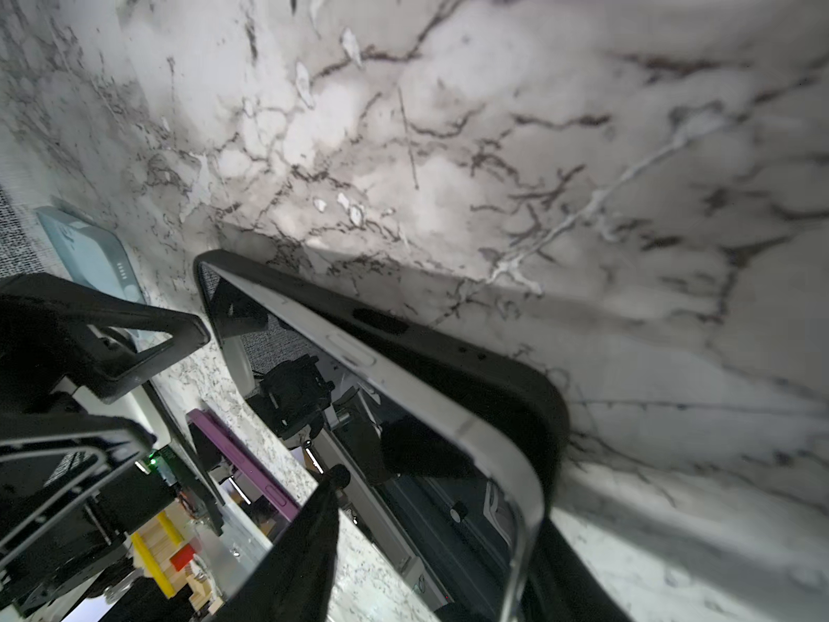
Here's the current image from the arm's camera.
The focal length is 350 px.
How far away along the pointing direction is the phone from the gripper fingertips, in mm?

It's 7 millimeters.

